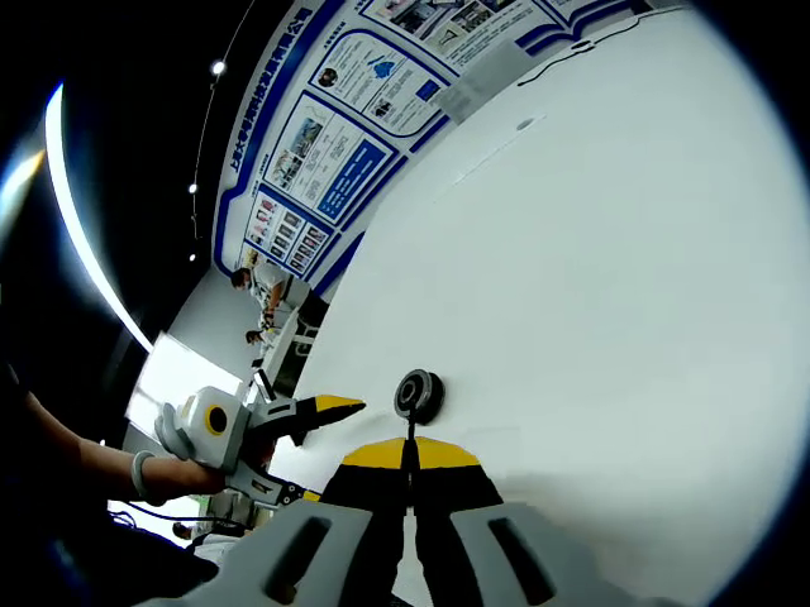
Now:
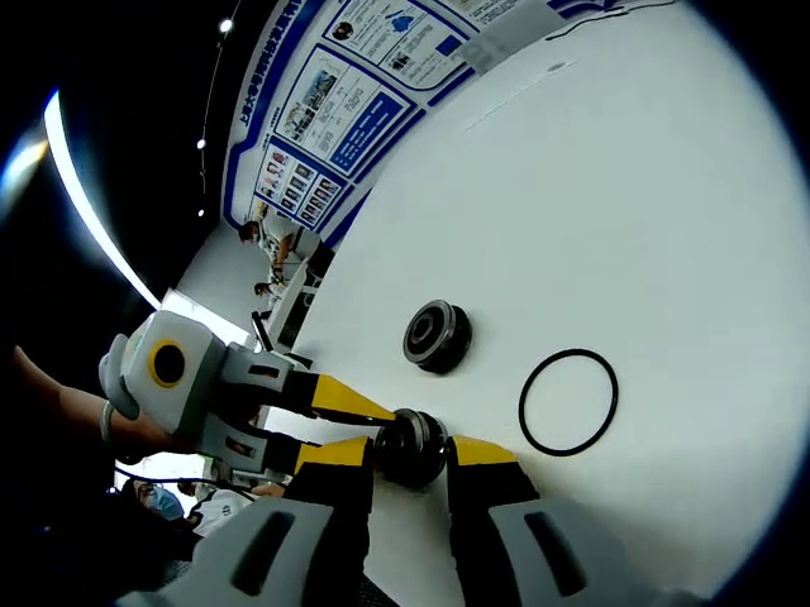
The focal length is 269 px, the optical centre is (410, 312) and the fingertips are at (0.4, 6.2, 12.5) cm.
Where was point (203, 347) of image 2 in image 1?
[236, 408]
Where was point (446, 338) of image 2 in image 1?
[425, 398]
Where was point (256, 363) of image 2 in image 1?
[271, 408]
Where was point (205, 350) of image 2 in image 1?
[238, 411]
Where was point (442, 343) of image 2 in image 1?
[422, 402]
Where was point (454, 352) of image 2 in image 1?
[432, 407]
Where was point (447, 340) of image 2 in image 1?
[426, 400]
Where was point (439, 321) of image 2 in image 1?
[420, 386]
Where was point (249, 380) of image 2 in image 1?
[268, 417]
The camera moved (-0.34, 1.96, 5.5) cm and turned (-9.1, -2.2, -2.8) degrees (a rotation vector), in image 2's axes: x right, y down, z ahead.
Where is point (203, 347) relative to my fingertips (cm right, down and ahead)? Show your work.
Match in image 1: (236, 408)
Lens distortion: too large to triangulate
Depth ≈ 13.4 cm
Right of the camera ≈ -13.3 cm
Down from the camera ≈ 2.2 cm
From the fingertips = (right, down, depth) - fingertips = (-13.3, 2.2, 13.4) - (0.4, 6.2, 12.5) = (-13.7, -4.0, 0.9) cm
If I closed now, would that point be between the fingertips? no
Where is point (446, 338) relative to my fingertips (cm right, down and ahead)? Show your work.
Match in image 1: (425, 398)
Lens distortion: too large to triangulate
Depth ≈ 14.3 cm
Right of the camera = (x - centre x) × depth / focal length = (446 - 410) × 14.3 / 269 = 1.9 cm
Down from the camera = (y - centre y) × depth / focal length = (338 - 312) × 14.3 / 269 = 1.4 cm
From the fingertips = (right, down, depth) - fingertips = (1.9, 1.4, 14.3) - (0.4, 6.2, 12.5) = (1.5, -4.8, 1.8) cm
If I closed now, would that point be between the fingertips? no
